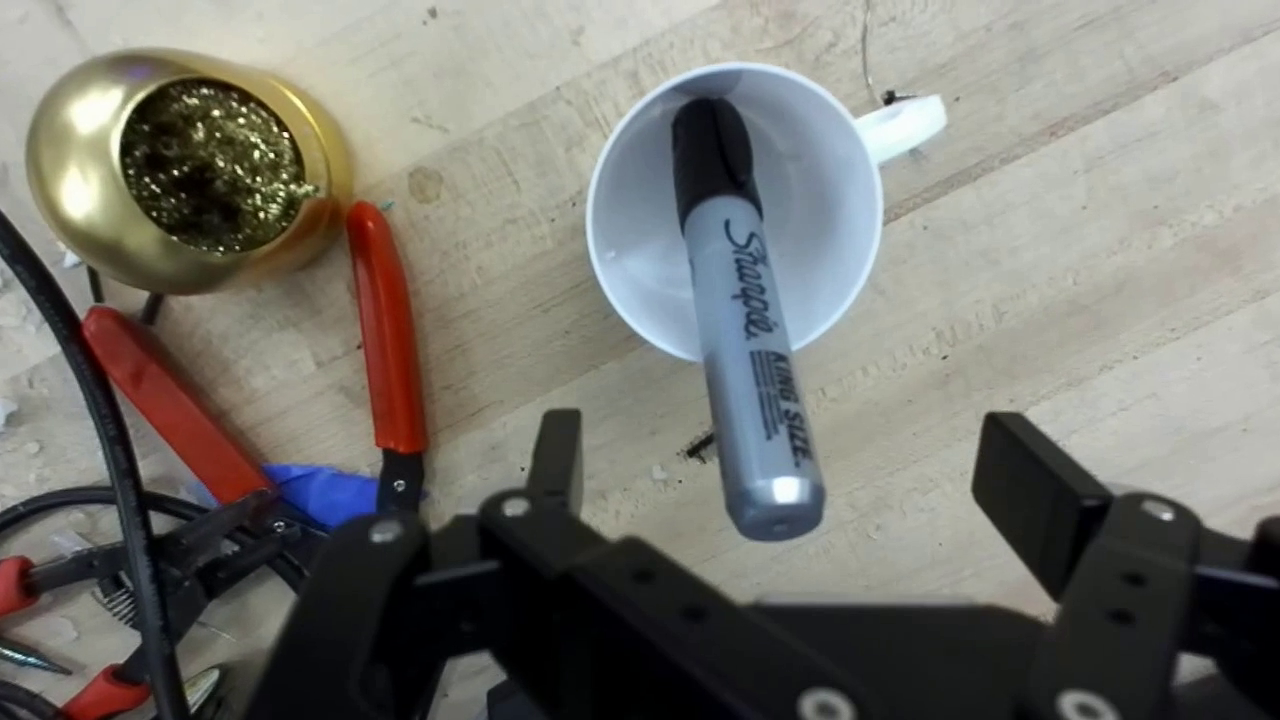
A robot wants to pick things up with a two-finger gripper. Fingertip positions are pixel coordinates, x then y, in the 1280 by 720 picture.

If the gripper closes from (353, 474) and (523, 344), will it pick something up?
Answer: No

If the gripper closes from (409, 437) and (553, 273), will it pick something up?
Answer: No

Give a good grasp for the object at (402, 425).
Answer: [[134, 313], [352, 158]]

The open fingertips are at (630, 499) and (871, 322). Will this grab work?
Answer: Yes

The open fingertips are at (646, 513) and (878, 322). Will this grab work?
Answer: Yes

